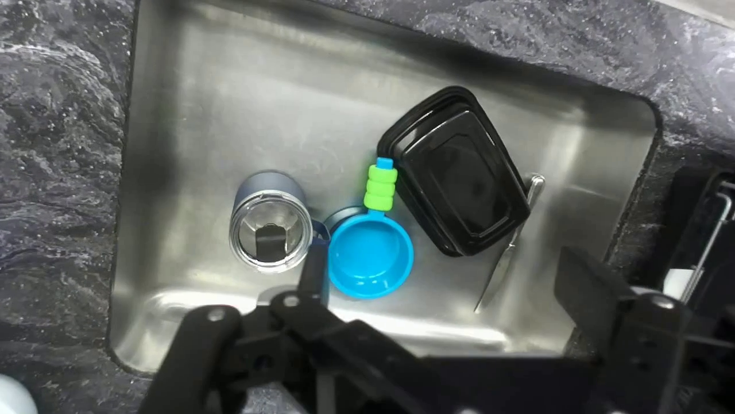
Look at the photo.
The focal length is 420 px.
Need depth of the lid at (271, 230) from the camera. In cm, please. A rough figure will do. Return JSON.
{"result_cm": 45}
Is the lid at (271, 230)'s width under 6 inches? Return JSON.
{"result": true}
